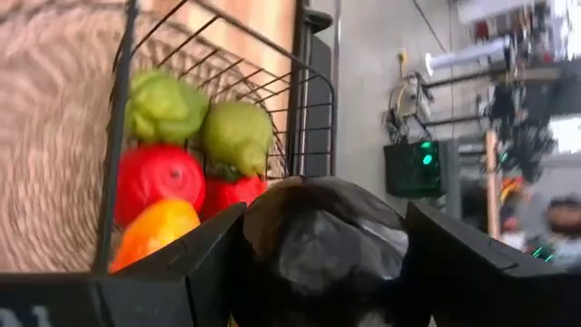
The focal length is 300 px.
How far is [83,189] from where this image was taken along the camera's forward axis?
0.835ft

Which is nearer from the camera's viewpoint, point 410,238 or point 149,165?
point 410,238

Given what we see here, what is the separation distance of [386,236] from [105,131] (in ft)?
0.933

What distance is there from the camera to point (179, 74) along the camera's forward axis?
1.123 ft

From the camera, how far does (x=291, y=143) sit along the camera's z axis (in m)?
0.472

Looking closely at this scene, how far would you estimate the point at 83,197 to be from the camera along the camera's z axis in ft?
0.835

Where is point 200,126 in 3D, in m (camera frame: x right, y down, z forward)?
(-0.095, -0.039, 0.303)

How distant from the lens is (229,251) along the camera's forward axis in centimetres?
8.3

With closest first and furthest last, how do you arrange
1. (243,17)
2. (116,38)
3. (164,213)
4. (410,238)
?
(410,238), (164,213), (116,38), (243,17)

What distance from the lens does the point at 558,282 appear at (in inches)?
1.94

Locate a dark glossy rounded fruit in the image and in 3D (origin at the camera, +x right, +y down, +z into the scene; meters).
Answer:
[318, 238], at (0.006, 0.018, 0.074)

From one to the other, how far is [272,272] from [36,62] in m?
0.285

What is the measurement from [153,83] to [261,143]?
118 millimetres

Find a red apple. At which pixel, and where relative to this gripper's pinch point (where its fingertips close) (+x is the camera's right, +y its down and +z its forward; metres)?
(156,180), offset (-0.119, -0.006, 0.125)

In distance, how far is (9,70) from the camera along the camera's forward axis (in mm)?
225

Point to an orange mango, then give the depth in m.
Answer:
[155,231], 0.206 m

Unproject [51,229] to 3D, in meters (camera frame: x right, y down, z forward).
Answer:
(-0.194, 0.052, 0.234)

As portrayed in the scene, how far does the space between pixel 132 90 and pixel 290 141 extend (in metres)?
0.269

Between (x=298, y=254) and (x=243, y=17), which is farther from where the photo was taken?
(x=243, y=17)

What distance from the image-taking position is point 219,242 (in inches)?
2.98
